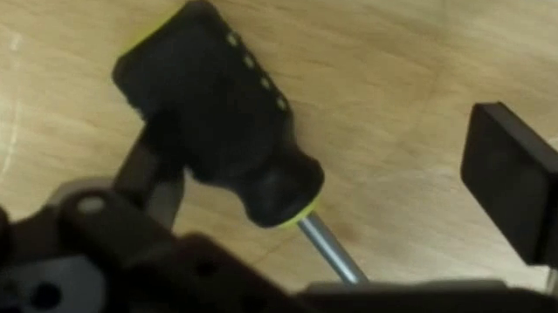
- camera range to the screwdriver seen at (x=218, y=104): 15.5 centimeters
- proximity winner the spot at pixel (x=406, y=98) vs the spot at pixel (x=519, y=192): The spot at pixel (x=519, y=192)
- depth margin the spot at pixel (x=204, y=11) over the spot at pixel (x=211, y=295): 6.5 centimeters
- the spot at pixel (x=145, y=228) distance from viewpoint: 10.5 centimeters
